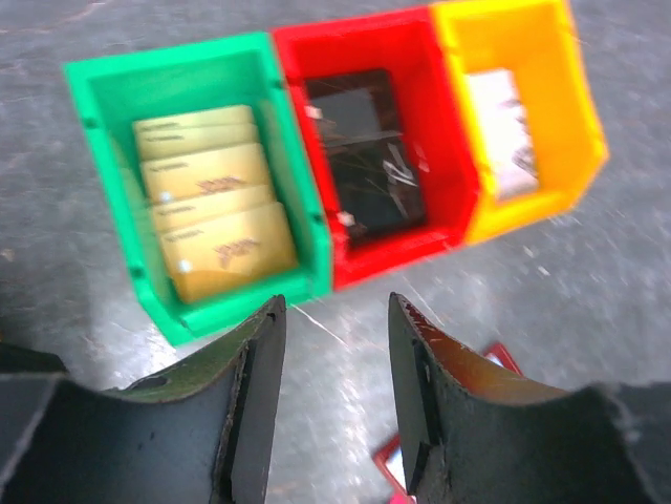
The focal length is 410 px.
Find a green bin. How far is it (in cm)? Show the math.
Location: (105, 135)
Endpoints: (111, 208), (303, 148)
Apparent size = sqrt((303 - 111)**2 + (208 - 148)**2) = 201 px
Physical size ~ 11.9 cm
Depth = focal length * physical size / apparent size = 410 * 11.9 / 201 = 24.3 cm
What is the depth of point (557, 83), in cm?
34.2
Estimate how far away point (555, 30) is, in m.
0.33
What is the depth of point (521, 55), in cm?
36.0
